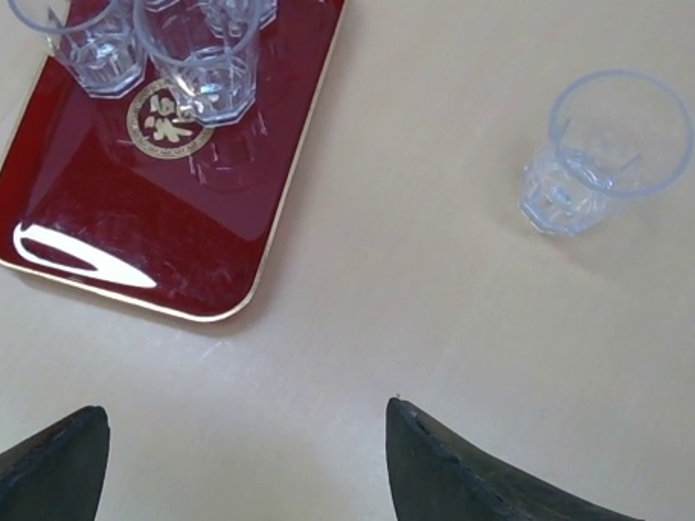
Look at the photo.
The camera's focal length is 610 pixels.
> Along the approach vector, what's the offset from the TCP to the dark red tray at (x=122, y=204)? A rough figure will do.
21 centimeters
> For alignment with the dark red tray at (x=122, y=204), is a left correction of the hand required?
yes
